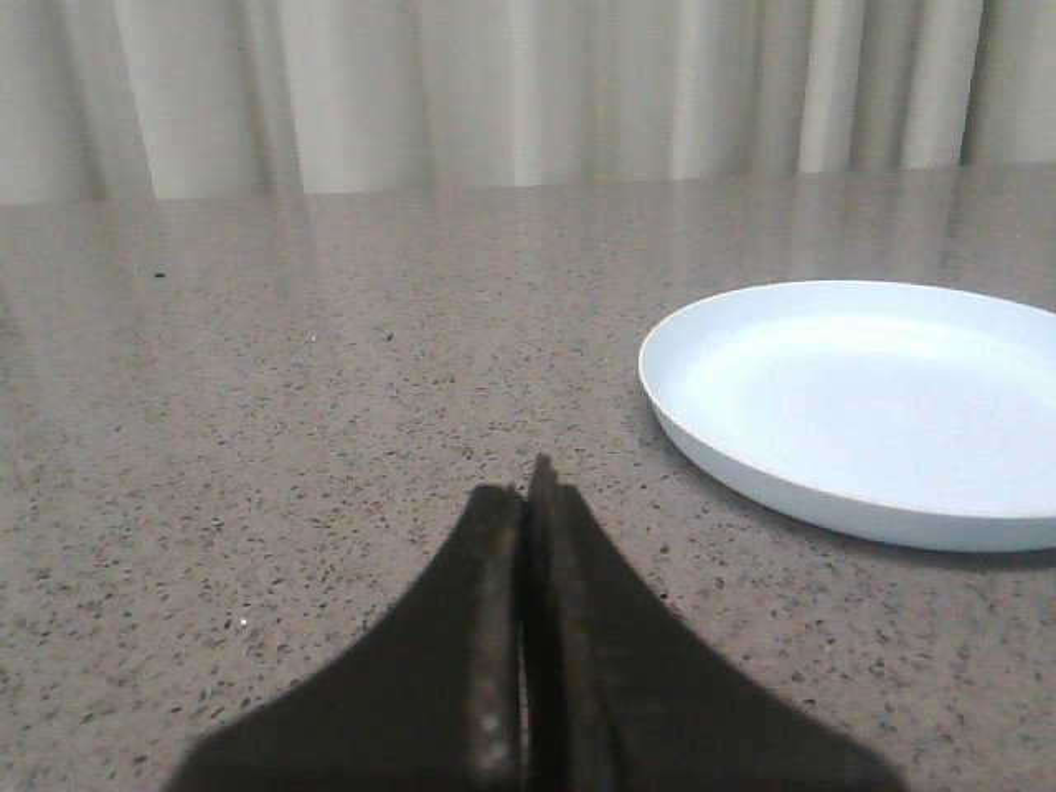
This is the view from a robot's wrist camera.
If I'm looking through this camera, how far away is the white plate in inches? ~12.1 inches
